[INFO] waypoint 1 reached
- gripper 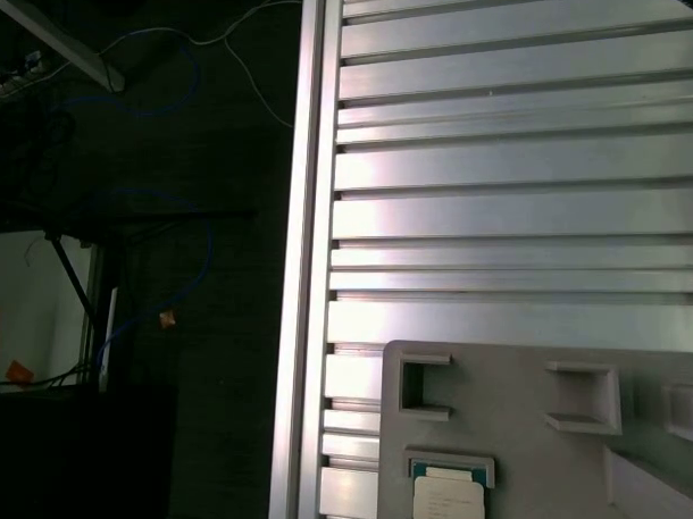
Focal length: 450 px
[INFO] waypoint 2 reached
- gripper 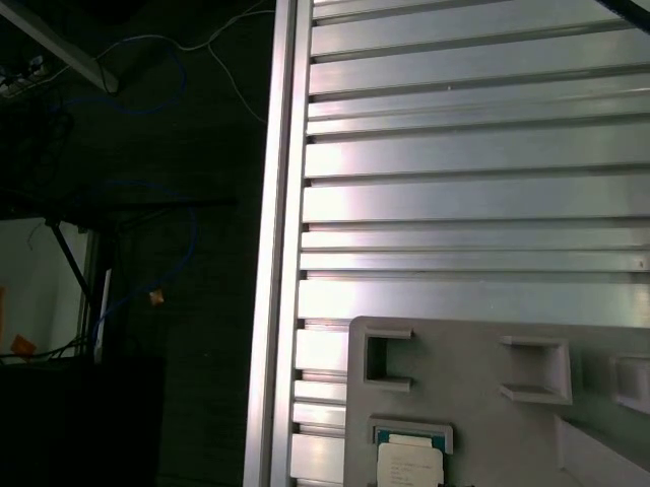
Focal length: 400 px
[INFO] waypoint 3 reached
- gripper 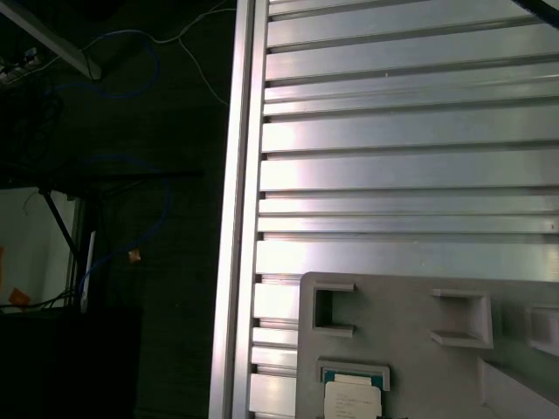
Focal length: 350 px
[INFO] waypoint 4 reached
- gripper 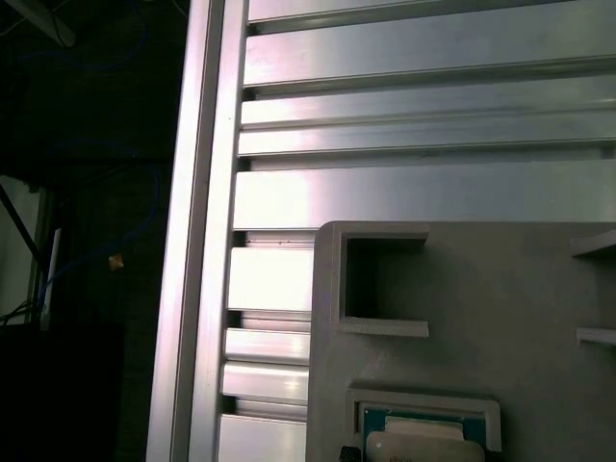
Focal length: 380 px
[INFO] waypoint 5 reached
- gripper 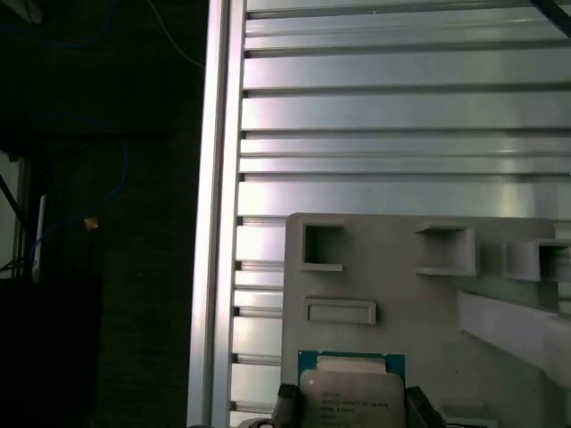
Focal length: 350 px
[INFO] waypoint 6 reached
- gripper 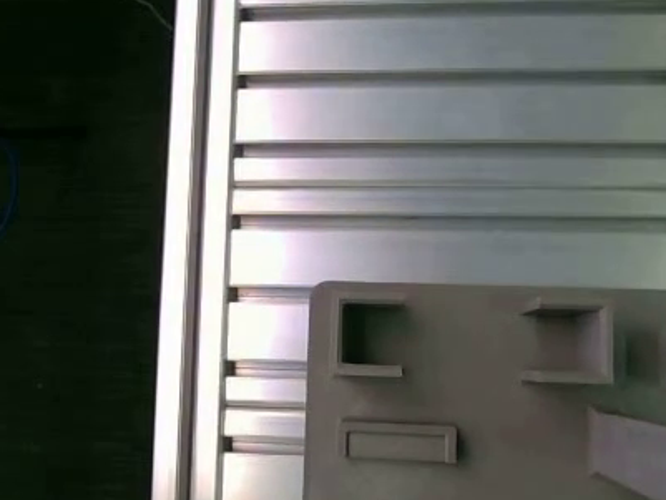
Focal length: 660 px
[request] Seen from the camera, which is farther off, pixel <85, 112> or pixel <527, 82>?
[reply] Pixel <85, 112>
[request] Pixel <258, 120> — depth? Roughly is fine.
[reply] 37cm
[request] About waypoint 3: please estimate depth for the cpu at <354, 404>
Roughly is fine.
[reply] 30cm
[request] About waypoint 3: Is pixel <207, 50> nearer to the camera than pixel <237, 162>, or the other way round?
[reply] Pixel <237, 162>
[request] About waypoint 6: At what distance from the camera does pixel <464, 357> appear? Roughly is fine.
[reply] 33cm
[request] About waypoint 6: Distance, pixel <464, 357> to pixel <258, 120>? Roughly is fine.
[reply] 17cm
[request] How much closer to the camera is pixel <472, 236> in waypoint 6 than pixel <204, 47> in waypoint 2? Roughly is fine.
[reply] 117cm
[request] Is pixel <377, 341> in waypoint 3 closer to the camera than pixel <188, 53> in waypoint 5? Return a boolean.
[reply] True
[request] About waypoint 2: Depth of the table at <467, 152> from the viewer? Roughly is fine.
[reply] 31cm
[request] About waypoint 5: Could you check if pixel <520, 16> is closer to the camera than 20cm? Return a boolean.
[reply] False
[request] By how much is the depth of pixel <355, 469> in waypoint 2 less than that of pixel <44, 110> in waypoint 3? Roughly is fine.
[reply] 125cm
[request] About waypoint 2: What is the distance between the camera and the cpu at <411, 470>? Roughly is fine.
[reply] 30cm
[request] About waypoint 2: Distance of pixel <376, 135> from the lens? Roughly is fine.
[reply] 32cm
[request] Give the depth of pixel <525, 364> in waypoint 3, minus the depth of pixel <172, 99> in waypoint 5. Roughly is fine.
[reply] -89cm
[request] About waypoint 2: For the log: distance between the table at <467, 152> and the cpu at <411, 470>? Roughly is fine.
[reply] 25cm
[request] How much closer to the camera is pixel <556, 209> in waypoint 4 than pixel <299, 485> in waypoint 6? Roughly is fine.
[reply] 17cm
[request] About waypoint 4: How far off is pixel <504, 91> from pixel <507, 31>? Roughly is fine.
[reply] 3cm
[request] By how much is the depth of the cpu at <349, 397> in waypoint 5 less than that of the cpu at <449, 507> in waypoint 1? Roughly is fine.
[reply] 18cm
